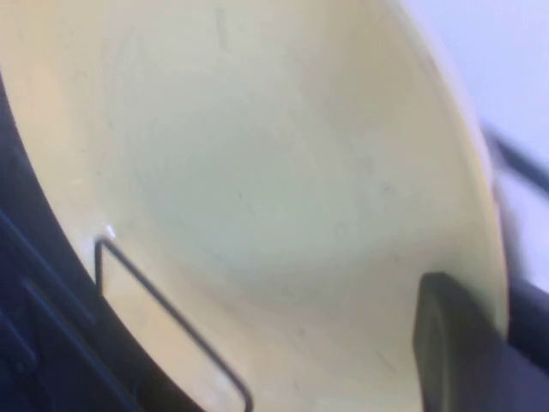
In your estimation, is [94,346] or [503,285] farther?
[94,346]

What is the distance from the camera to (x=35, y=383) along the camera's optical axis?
9.52 inches

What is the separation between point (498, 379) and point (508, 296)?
0.104 feet

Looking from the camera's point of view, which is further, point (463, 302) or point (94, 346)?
point (94, 346)

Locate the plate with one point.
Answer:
(258,172)

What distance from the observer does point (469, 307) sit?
0.095m

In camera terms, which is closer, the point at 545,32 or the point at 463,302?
the point at 463,302

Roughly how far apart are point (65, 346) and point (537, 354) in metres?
0.218

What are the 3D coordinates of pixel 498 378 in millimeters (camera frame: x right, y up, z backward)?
(32, -23, -73)

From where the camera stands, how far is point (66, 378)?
24.4cm

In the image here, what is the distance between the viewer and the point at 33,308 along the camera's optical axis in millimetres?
255

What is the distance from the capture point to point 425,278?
118 mm

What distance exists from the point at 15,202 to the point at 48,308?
63 mm

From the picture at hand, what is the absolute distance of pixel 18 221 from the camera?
274mm

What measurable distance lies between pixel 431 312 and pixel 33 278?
0.214 meters

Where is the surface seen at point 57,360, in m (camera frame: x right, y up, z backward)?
(-0.099, -0.070, -0.246)

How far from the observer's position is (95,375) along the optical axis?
245 millimetres

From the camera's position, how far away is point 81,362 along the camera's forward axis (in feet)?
0.810
